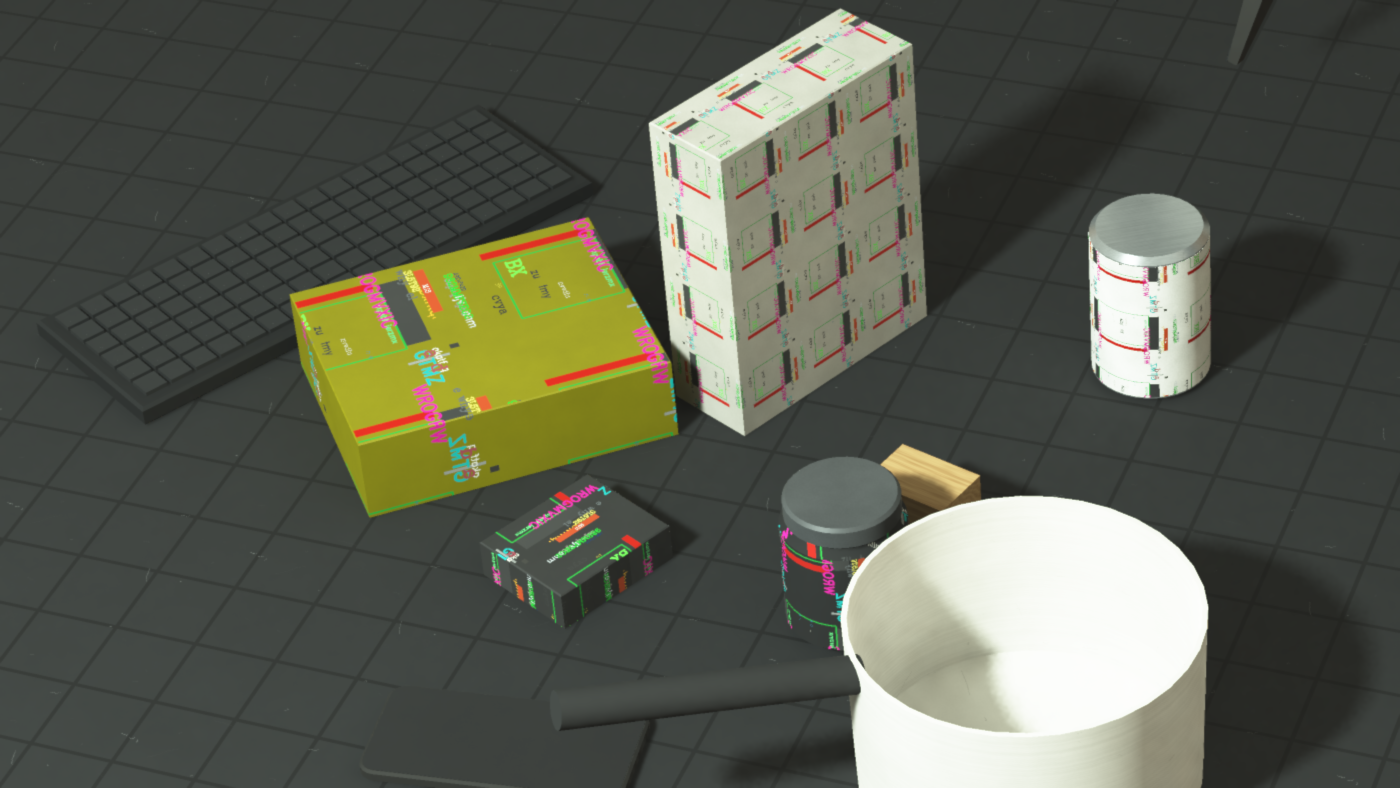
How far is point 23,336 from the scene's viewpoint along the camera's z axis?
280.6 cm

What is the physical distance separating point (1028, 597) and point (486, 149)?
0.625 m

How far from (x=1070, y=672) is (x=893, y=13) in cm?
71.5

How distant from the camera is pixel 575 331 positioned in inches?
105.03

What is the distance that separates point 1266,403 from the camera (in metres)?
2.652

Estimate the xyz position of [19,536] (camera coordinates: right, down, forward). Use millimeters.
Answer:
(-419, 88, 2642)

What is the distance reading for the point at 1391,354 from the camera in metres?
2.682

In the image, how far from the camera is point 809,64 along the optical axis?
8.563ft

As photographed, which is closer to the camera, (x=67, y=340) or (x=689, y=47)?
(x=67, y=340)

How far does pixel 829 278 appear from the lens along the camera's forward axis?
265.9cm

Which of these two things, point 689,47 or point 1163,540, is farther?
point 689,47

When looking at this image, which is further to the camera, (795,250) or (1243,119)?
(1243,119)

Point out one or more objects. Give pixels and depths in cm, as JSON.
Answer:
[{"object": "jar", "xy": [832, 538], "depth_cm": 244.4}]

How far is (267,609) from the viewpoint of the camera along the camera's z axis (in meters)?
2.570

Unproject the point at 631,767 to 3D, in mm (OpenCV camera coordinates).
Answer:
(-39, 211, 2425)

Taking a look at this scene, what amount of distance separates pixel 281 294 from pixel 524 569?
0.347 m

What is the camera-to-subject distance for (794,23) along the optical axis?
303.1 centimetres

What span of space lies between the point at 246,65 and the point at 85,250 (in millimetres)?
232
